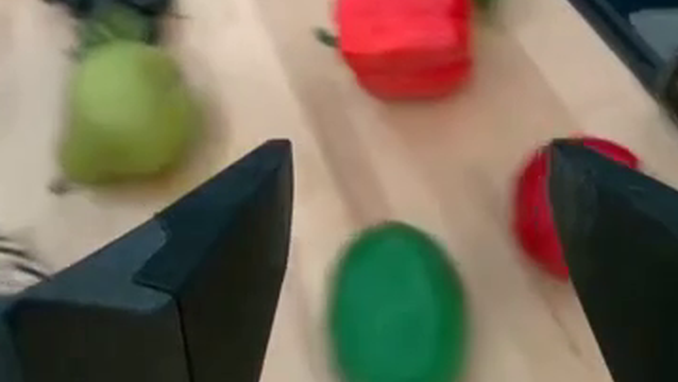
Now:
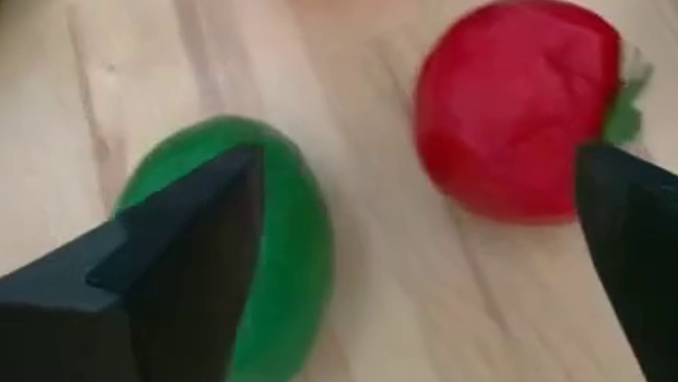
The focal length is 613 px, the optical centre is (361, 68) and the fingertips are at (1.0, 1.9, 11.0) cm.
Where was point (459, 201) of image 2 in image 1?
[547, 272]
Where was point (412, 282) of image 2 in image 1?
[518, 334]
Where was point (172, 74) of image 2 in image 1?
[328, 195]
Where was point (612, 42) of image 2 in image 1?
[634, 166]
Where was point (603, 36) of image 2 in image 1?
[628, 163]
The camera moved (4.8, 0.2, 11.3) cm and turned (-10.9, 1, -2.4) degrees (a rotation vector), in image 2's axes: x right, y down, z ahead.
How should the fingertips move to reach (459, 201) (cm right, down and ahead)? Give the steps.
In image 1: (547, 272)
Lens distortion: small
Corrected for the turn = (547, 272) rotated by (10.9, -1, 2.4) degrees = (522, 155)
Shift in x = 522 − 459 = 63 px
Pixels from centre = 522 − 361 = 161 px
Depth = (focal length × move right − pixels from centre × move ahead) ÷ shift = (613 × 4.8 − 161 × 11.3) ÷ 63 = (2942.4 − 1819.3) ÷ 63 = 1123.1 ÷ 63 = 17.8 cm
Right of the camera = (x − centre x) × depth ÷ focal length = (459 − 361) × 17.8 ÷ 613 = 2.8 cm
Down from the camera = (y − centre y) × depth ÷ focal length = (201 − 68) × 17.8 ÷ 613 = 3.9 cm
Offset = (right, down, depth) − fingertips = (2.8, 3.9, 17.8) − (1.0, 1.9, 11.0) = (1.8, 2.0, 6.8) cm
Would closing now pinch that exact spot? no
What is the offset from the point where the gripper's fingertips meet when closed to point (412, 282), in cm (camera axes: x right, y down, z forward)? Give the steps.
In image 1: (518, 334)
Lens distortion: small
Corrected for the turn = (518, 334) rotated by (10.9, -1, 2.4) degrees = (489, 209)
Shift in x = 489 − 412 = 77 px
Pixels from centre = 489 − 361 = 128 px
Depth = (focal length × move right − pixels from centre × move ahead) ÷ shift = (613 × 4.8 − 128 × 11.3) ÷ 77 = (2942.4 − 1446.4) ÷ 77 = 1496 ÷ 77 = 19.4 cm
Right of the camera = (x − centre x) × depth ÷ focal length = (412 − 361) × 19.4 ÷ 613 = 1.6 cm
Down from the camera = (y − centre y) × depth ÷ focal length = (282 − 68) × 19.4 ÷ 613 = 6.8 cm
Offset = (right, down, depth) − fingertips = (1.6, 6.8, 19.4) − (1.0, 1.9, 11.0) = (0.6, 4.9, 8.4) cm
Would closing now pinch that exact spot? no
